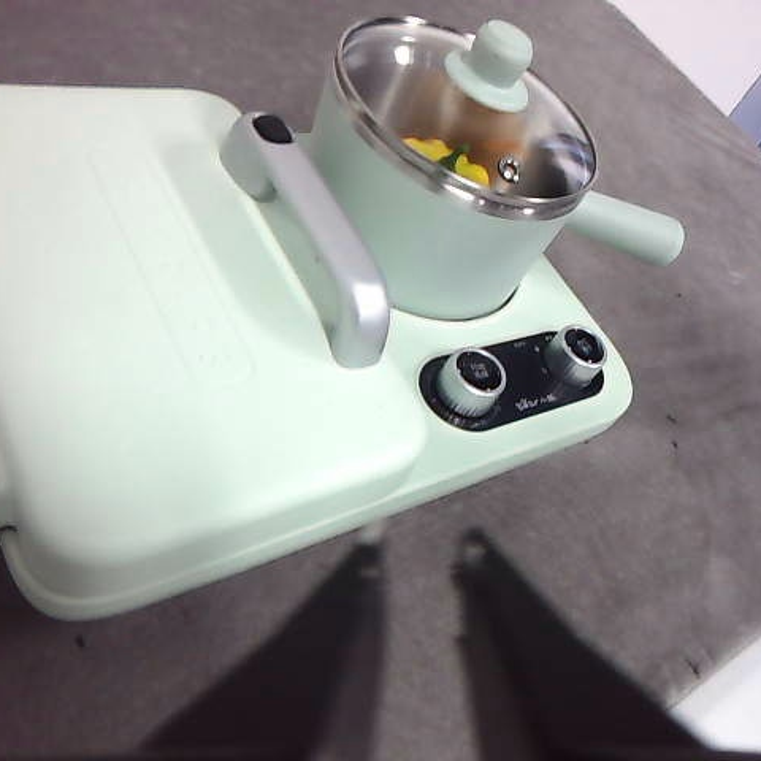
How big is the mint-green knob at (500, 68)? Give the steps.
Actual size ≈ 4.2 cm
Edge pixels: (469, 96), (530, 43)
Size in the image = √((530 - 469)² + (96 - 43)²) = 81 px
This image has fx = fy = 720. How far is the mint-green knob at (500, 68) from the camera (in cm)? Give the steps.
Depth = focal length × actual size / size in the image = 720 × 4.2 / 81 = 37.3 cm
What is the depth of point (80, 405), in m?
0.265
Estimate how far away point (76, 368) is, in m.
0.272
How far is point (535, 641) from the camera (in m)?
0.084
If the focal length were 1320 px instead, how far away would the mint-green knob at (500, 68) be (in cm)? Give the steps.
Depth = focal length × actual size / size in the image = 1320 × 4.2 / 81 = 68.4 cm
